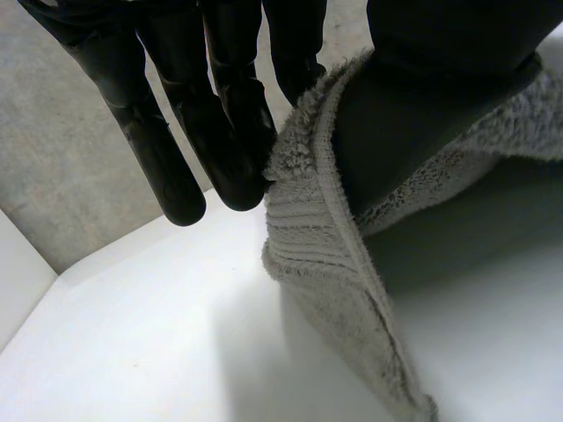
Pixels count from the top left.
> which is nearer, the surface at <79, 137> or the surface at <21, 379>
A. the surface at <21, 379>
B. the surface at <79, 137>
A
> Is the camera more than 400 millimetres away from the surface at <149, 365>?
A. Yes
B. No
B
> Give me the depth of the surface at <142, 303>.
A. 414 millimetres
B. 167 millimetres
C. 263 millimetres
A
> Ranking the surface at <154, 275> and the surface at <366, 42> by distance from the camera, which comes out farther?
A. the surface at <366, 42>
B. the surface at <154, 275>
A
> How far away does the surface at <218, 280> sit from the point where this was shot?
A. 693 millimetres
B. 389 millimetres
B
